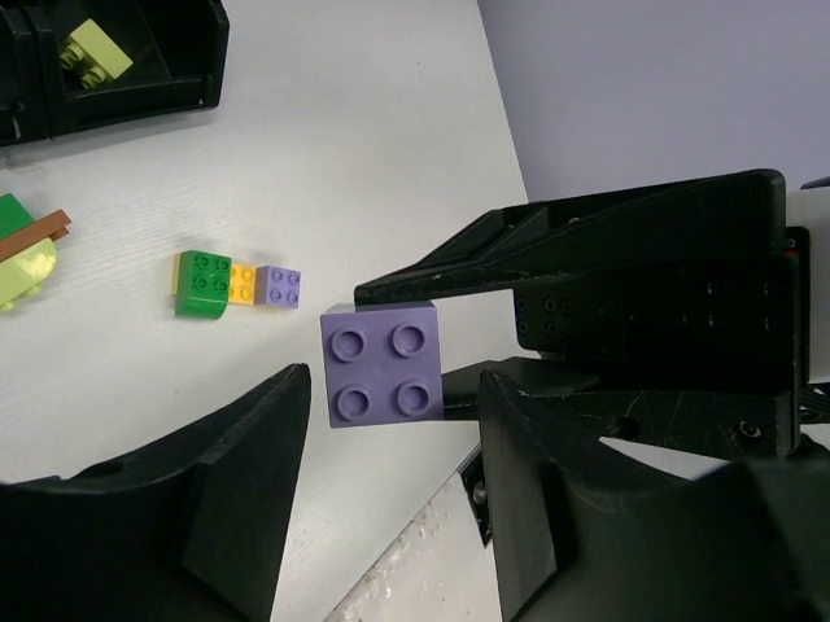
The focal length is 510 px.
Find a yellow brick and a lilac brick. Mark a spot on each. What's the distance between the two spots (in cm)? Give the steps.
Yellow brick: at (243, 275), depth: about 40.8 cm
Lilac brick: at (381, 353), depth: about 14.7 cm
Offset in the image plane: about 13.4 cm
Depth offset = 40.8 - 14.7 = 26.1 cm
Total distance = sqrt(offset in the image plane^2 + depth offset^2) = sqrt(13.4^2 + 26.1^2) = 29.3 cm
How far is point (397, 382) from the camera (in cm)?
14.9
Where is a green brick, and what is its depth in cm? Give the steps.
Location: (202, 271)
Edges: (200, 316), (206, 253)
Span in the image = sqrt((206 - 200)^2 + (316 - 253)^2) = 63 px
Actual span: about 4.7 cm
Distance from the camera = focal length * actual span / span in the image = 510 * 4.7 / 63 = 38.0 cm
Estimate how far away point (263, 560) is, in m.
0.106
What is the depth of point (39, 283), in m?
0.295
